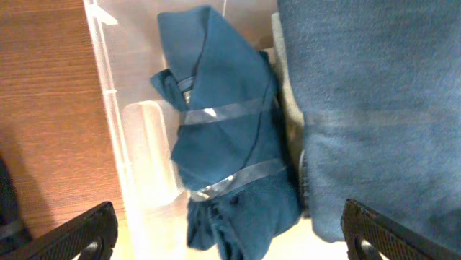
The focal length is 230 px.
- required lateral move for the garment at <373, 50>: right
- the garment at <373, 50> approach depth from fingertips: 13.3 cm
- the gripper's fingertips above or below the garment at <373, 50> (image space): below
